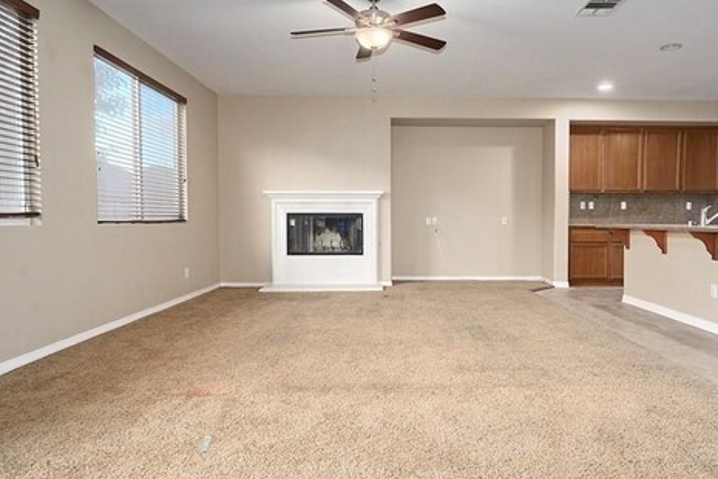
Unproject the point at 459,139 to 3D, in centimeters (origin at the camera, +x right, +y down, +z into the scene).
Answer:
(166, -164, 699)

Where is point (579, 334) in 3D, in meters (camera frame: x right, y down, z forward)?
(1.89, 0.81, 3.57)

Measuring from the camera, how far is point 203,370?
2.95 metres

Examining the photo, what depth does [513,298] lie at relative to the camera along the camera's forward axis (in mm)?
5307

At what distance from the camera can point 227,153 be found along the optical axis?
6.59 metres

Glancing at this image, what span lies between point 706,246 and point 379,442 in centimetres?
361

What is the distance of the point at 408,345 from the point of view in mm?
3414

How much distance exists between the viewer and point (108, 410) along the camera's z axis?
2.37m

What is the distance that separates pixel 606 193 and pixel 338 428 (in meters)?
6.26

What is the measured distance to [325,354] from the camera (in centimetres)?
323

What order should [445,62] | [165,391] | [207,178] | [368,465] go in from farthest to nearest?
[207,178], [445,62], [165,391], [368,465]

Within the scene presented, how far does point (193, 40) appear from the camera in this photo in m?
4.58

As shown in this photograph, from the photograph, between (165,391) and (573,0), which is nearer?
(165,391)

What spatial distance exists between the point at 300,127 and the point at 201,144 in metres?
1.39

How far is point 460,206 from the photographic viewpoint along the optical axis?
276 inches

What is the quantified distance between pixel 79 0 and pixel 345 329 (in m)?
3.49

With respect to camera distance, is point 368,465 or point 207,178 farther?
point 207,178

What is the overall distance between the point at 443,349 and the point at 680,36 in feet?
12.7

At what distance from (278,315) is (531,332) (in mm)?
2485

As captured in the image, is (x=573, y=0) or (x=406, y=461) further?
(x=573, y=0)

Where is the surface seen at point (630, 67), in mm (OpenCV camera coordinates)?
(3226, -2043, 4858)

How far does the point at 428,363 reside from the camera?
116 inches

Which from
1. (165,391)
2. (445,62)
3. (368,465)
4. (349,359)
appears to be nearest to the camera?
(368,465)
